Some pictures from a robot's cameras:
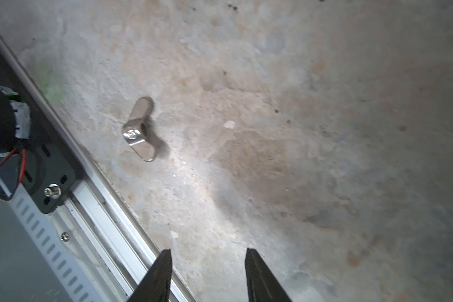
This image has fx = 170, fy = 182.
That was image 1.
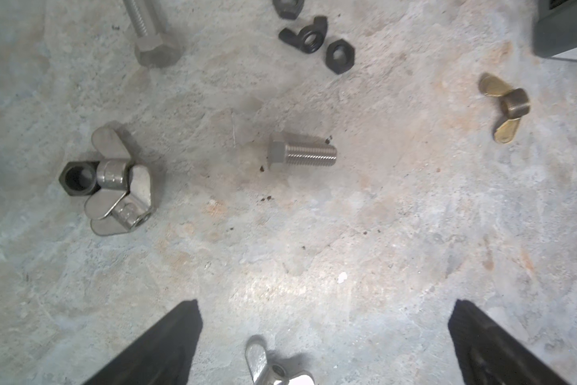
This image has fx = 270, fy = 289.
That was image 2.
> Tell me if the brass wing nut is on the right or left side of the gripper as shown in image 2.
right
